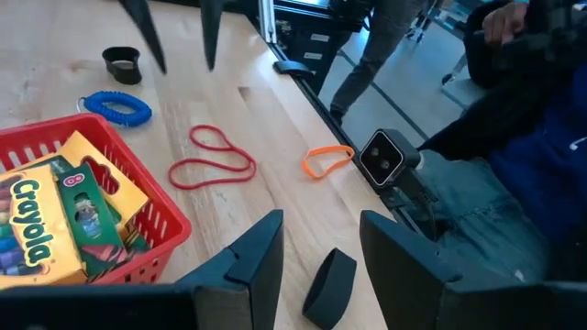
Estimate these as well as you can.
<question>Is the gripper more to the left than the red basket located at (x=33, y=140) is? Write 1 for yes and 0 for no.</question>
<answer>0</answer>
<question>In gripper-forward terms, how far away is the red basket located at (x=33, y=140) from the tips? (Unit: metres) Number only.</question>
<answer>0.068</answer>
